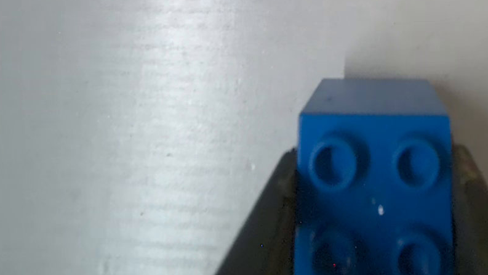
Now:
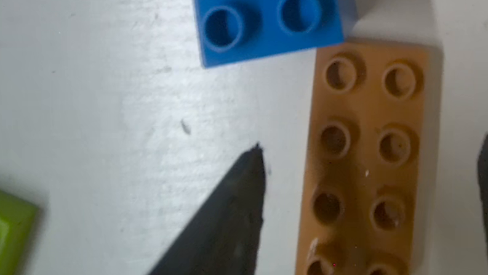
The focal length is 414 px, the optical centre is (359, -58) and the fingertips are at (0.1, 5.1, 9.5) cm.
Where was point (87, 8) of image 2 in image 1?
[187, 149]
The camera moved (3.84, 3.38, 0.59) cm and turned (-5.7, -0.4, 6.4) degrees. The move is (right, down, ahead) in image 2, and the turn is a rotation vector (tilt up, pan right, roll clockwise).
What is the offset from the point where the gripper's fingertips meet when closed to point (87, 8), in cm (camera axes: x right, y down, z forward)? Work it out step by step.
Match in image 1: (187, 149)
Lens distortion: small
Corrected for the turn = (187, 149) rotated by (5.7, 0.4, -6.4) degrees = (219, 116)
Parallax in x = 219 - 87 = 132 px
Pixels from centre = 219 - 359 = -140 px
Depth = (focal length * move right - pixels from centre * move ahead) / parallax = (414 * 3.84 - (-140) * 0.59) / 132 = (1589.76 - (-82.6)) / 132 = 1672.36 / 132 = 12.7 cm
Right of the camera = (x - centre x) * depth / focal length = (87 - 359) * 12.7 / 414 = -8.3 cm
Down from the camera = (y - centre y) * depth / focal length = (8 - (-58)) * 12.7 / 414 = 2.0 cm
From the fingertips = (right, down, depth) - fingertips = (-8.3, 2.0, 12.7) - (0.1, 5.1, 9.5) = (-8.4, -3.1, 3.2) cm
If I closed now, would that point be between the fingertips? no
